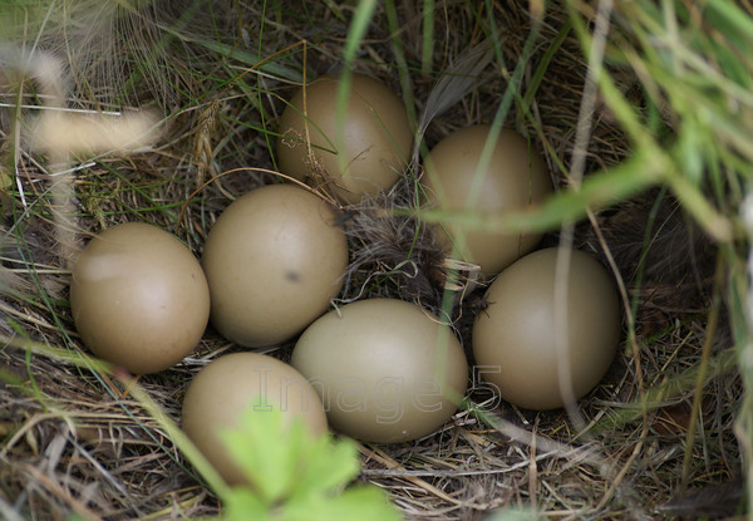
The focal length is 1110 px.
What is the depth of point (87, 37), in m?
0.32
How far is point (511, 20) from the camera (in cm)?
33.6
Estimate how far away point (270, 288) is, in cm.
31.4
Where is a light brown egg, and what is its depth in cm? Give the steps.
Position in the image: (383, 369)
Opposite edges: (298, 343), (462, 394)
Apparent size = sqrt((462 - 298)**2 + (394 - 343)**2) = 172 px
True size ~ 4.8 cm
Depth = focal length * true size / apparent size = 1110 * 4.8 / 172 = 31.0 cm
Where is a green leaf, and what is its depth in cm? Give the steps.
Position in the image: (329, 466)
Opposite edges: (298, 494), (354, 443)
Apparent size = sqrt((354 - 298)**2 + (494 - 443)**2) = 76 px
True size ~ 1.5 cm
Depth = focal length * true size / apparent size = 1110 * 1.5 / 76 = 21.9 cm
